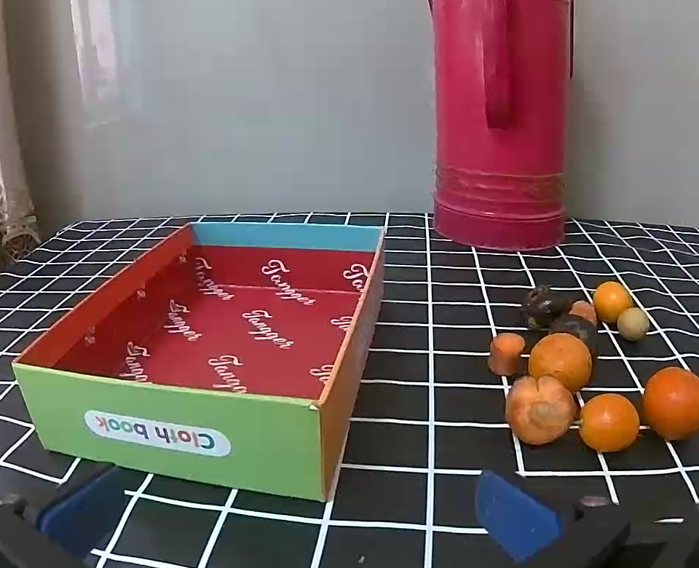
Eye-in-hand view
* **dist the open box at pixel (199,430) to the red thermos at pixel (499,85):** 38.0 cm.
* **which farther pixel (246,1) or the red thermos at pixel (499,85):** Pixel (246,1).
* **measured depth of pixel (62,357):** 27.5 cm.
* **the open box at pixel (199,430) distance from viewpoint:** 22.1 cm.
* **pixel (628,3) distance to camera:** 54.4 cm.
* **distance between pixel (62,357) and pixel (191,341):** 10.6 cm.
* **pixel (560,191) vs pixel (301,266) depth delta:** 9.7 cm.
